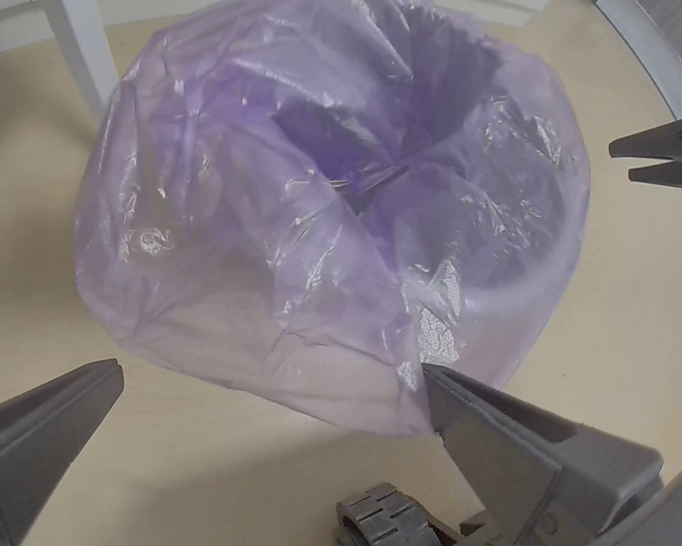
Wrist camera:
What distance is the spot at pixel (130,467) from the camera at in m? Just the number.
0.264
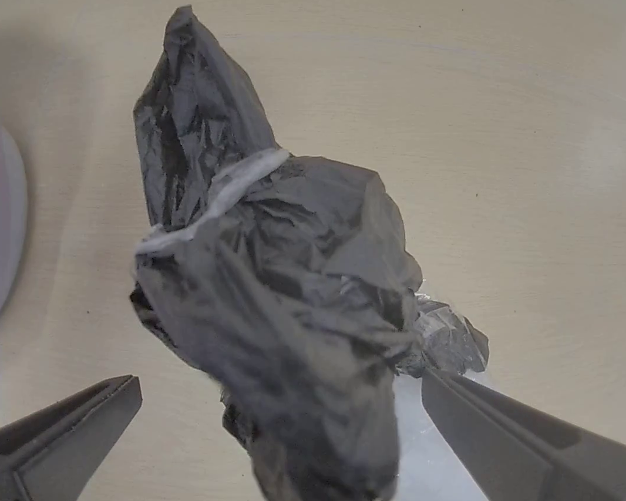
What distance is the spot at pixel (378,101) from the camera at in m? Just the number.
0.180
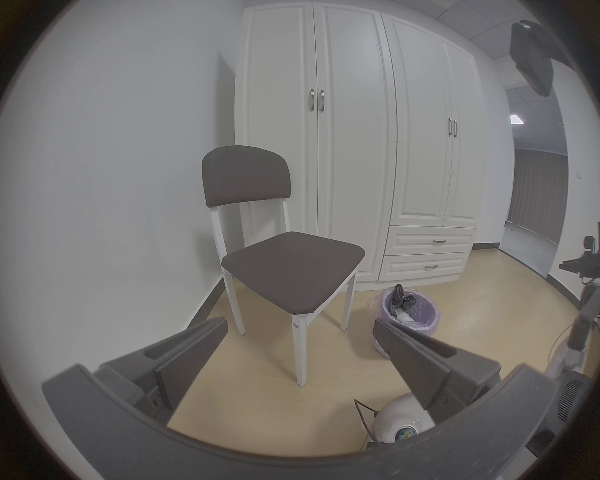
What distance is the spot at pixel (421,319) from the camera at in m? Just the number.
0.519
